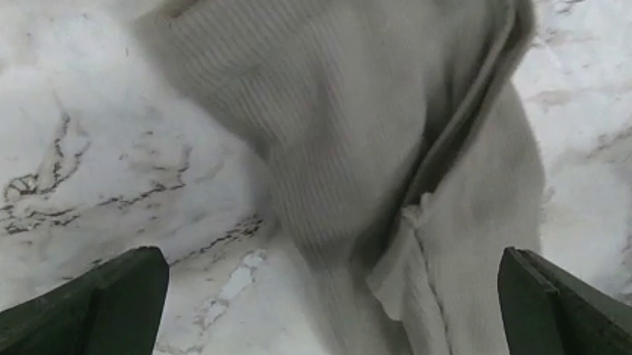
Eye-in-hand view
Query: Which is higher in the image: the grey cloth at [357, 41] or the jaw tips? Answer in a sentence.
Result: In the image, the grey cloth at [357, 41] appears higher than the jaw tips.
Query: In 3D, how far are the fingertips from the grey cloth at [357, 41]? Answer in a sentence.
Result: The grey cloth is 58 millimetres away.
